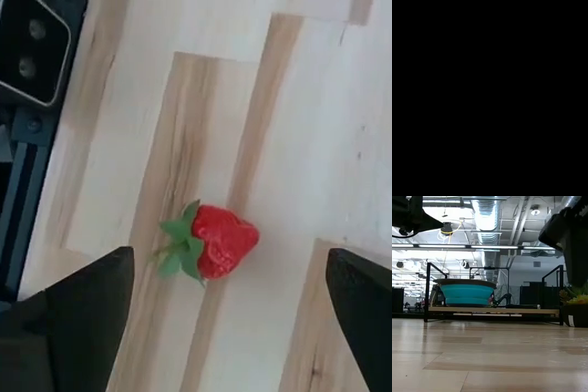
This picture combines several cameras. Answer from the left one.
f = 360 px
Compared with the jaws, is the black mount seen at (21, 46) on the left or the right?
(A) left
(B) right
A
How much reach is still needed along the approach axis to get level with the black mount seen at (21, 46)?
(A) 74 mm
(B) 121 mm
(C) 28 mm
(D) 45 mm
A
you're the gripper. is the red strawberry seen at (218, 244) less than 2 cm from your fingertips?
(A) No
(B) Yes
A
